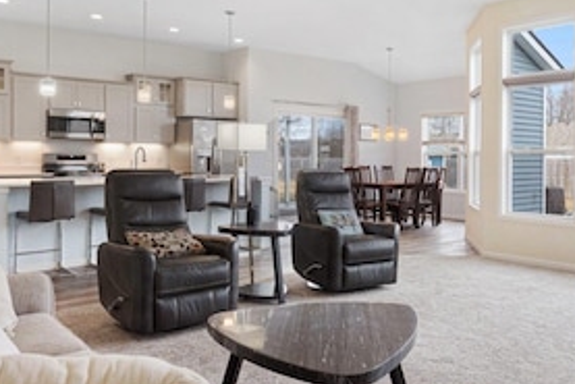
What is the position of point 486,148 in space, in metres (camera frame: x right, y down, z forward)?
(2.29, -0.51, 6.35)

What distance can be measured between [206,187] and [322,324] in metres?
4.10

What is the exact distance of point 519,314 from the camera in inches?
161

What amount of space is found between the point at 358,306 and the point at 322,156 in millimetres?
7576

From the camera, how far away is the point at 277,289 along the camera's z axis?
4620 millimetres

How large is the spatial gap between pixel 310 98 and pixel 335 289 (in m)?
5.52

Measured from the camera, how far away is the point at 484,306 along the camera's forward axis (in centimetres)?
436

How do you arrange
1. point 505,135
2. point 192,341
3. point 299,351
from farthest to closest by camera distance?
point 505,135 > point 192,341 > point 299,351

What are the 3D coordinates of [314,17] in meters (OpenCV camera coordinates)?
(0.37, -2.22, 7.23)

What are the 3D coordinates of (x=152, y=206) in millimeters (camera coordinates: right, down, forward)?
(-961, 91, 4504)

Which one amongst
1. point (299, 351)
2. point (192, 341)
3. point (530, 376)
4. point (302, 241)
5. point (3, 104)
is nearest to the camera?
point (299, 351)

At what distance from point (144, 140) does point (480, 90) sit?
4.95 m

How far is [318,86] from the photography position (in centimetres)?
995

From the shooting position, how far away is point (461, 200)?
10.3m

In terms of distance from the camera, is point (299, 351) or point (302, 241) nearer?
point (299, 351)

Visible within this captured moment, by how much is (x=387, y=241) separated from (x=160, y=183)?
1956 mm

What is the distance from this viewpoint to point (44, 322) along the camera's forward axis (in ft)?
8.49

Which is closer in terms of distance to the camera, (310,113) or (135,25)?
(135,25)

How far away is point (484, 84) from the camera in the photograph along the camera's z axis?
6.31m

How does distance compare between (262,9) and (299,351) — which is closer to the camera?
(299,351)

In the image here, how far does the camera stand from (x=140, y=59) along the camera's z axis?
8913 mm

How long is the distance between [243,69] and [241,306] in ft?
17.9

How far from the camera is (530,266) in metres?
5.73
